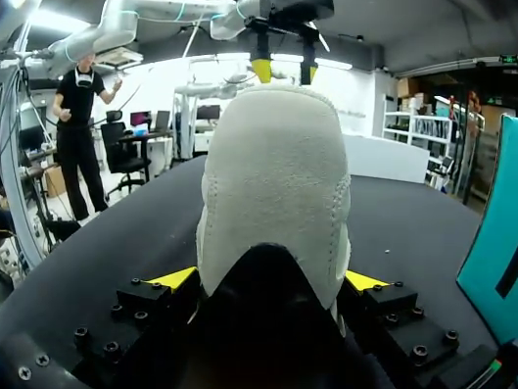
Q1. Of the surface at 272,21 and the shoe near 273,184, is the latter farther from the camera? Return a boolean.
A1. false

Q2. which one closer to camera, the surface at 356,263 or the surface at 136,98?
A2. the surface at 356,263

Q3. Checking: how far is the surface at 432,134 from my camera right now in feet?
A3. 8.3 ft

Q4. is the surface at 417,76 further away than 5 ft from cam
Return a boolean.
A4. true

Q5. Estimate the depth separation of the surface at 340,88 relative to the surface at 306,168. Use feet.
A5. 13.3 ft

